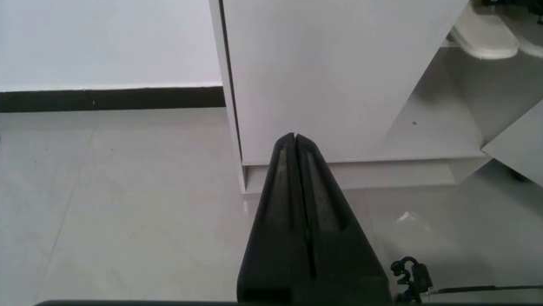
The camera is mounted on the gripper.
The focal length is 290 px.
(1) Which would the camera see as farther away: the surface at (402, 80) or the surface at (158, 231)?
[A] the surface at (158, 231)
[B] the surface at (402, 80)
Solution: A
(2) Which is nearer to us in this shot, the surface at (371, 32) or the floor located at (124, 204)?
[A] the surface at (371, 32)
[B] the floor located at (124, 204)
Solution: A
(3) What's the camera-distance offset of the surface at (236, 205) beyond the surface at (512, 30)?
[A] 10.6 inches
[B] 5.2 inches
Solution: A
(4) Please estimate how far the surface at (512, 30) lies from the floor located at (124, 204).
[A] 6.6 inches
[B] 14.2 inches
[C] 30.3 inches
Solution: C
